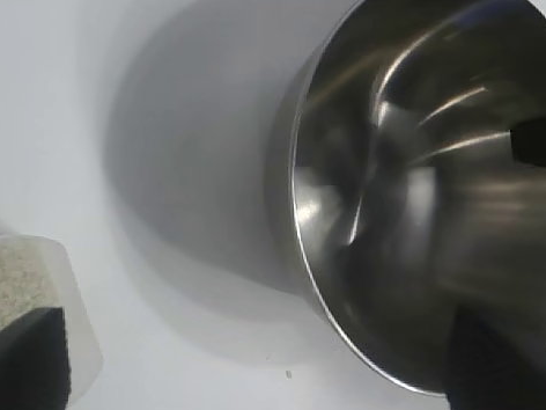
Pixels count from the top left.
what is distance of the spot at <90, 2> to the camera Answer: The depth is 31.3 centimetres.
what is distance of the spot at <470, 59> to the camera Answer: The depth is 31.7 centimetres.
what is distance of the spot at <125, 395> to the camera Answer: The depth is 31.2 centimetres.
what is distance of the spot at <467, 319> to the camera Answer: The depth is 11.5 centimetres.
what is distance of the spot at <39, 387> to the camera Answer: The depth is 10.8 centimetres.
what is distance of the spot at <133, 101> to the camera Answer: The depth is 32.1 centimetres.
